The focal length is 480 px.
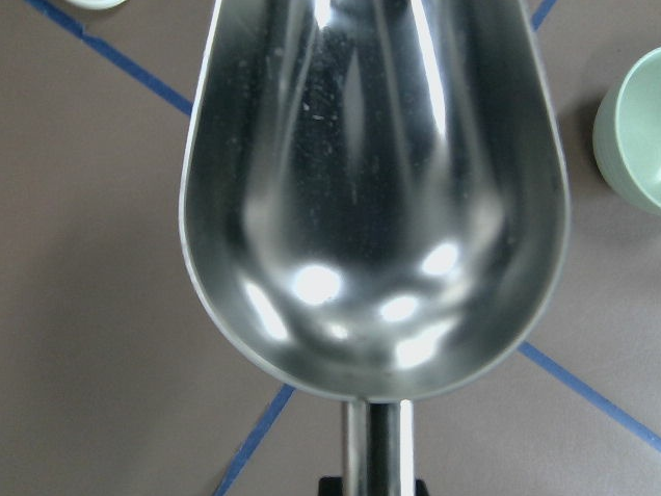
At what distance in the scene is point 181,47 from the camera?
0.350 m

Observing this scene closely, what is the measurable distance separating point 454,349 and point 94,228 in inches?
11.79

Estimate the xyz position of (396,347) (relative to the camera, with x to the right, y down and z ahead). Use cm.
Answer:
(1.4, 2.2, 10.5)

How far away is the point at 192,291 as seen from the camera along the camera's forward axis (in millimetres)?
342

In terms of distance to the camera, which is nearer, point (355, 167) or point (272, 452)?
point (355, 167)

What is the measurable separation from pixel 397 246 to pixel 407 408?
3.7 cm

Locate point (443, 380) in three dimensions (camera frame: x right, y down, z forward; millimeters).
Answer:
(24, 28, 101)

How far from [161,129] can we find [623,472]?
0.457m

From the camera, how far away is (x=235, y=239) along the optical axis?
0.369ft

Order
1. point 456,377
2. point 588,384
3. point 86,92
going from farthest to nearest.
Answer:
point 588,384, point 86,92, point 456,377

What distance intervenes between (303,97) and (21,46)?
313mm

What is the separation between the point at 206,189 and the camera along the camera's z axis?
111 millimetres

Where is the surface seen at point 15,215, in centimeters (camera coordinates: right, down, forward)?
(-21.3, -2.2, 32.5)

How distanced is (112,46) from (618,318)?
0.451 metres

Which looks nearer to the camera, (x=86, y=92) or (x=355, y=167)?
(x=355, y=167)

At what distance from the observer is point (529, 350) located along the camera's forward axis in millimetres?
387

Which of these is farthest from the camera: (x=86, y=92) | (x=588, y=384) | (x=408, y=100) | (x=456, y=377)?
(x=588, y=384)

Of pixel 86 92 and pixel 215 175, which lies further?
pixel 86 92

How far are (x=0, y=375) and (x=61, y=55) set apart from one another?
0.222 m

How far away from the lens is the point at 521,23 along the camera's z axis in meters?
0.121

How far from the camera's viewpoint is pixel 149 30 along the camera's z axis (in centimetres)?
34.7

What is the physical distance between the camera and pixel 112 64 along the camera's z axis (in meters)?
0.341

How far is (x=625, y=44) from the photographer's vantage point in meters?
0.419
